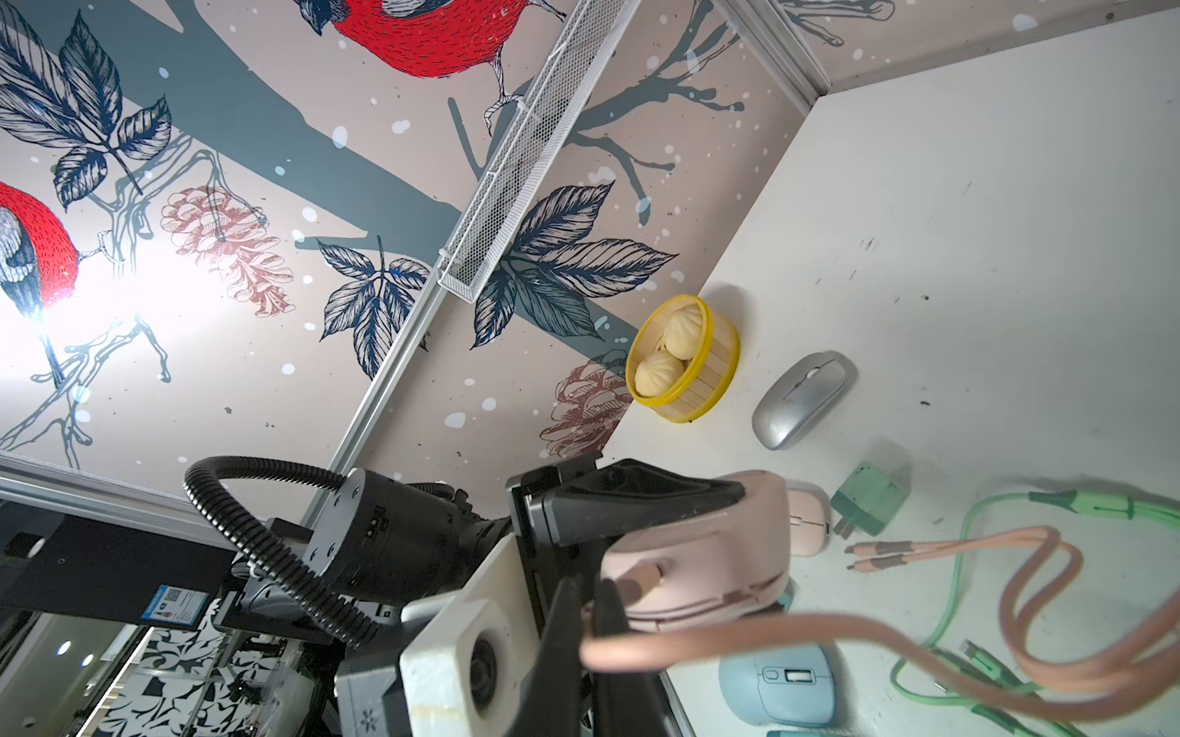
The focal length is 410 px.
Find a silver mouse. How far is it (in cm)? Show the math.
Pixel: (813, 382)
Opposite edges: (780, 377), (816, 415)
Span in pixels = sqrt((816 - 780)**2 + (415 - 377)**2) = 52 px
Real span ~ 5.2 cm
Distance from the camera = focal length * real span / span in pixels = 410 * 5.2 / 52 = 41.0 cm
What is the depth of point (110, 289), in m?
0.517
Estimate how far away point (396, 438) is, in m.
0.687
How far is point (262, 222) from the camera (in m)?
0.541
